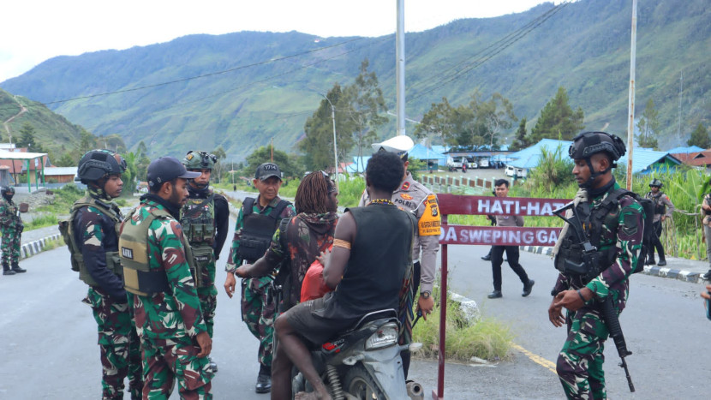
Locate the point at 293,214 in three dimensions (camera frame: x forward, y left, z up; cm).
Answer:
(486, 54, -13)

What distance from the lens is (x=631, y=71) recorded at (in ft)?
60.0

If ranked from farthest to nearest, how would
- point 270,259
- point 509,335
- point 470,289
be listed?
point 470,289 > point 509,335 > point 270,259

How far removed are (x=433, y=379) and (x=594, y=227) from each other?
7.09 ft

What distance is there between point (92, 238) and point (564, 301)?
120 inches

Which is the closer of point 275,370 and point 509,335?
point 275,370

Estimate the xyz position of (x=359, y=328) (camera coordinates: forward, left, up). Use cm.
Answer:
(293, -2, -67)

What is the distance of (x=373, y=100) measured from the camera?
5731 centimetres

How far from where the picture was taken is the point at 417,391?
9.63ft

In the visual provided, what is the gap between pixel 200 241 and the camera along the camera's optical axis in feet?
15.7

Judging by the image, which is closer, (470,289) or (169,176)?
(169,176)

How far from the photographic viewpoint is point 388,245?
2898 mm

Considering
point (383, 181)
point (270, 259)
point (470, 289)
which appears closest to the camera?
point (383, 181)

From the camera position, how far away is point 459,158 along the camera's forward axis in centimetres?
7575

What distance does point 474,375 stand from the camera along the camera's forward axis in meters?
4.99

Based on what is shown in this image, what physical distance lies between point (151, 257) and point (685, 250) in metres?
12.9

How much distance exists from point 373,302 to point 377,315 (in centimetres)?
7

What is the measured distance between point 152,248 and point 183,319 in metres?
0.45

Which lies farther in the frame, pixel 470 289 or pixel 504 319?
pixel 470 289

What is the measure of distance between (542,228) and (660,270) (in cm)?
761

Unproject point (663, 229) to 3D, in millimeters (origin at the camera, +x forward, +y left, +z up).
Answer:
(13266, -7301, -711)

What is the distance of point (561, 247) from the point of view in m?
3.59

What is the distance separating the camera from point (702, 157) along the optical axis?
2072 inches
